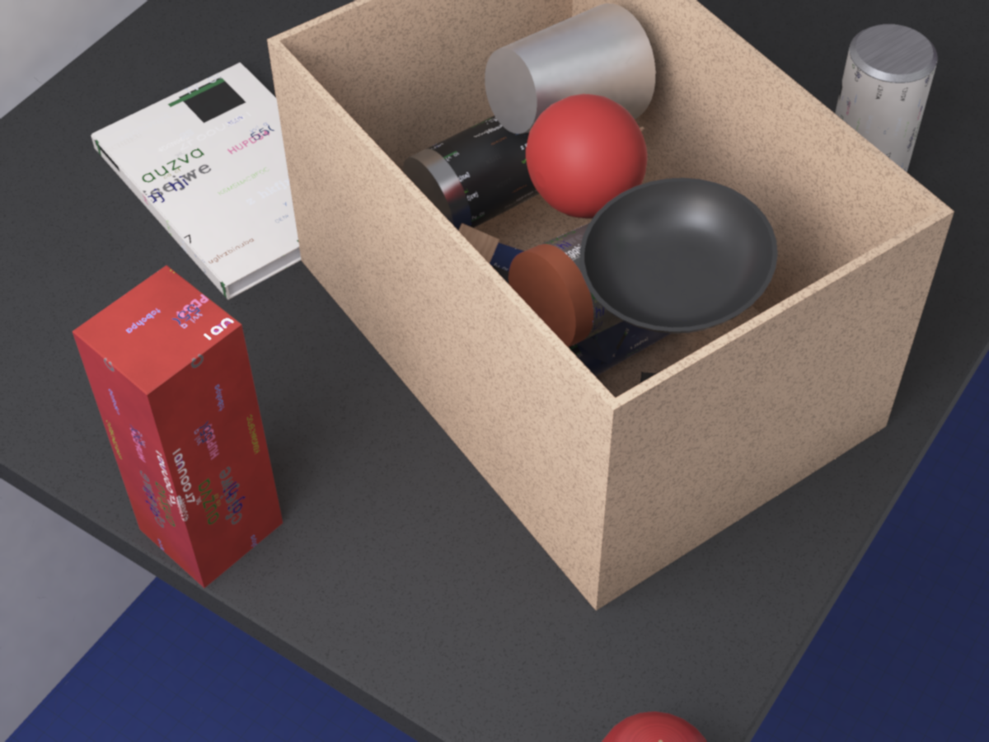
### How much distance lies between the can at (888, 87) and the point at (172, 316), point to point? Round it.
I'd say 58 cm.

### What is the distance between the camera and the box at (183, 422)? Round it.
Somewhere near 92 cm.

### So how far is the cup at (572, 67) from the box at (183, 422)? Round it.
About 37 cm.

### Is the cup at (572, 67) more in the foreground than the book at (213, 176)?
yes

### what is distance of the can at (888, 87) to the camera
Round it.
Roughly 118 cm from the viewpoint.

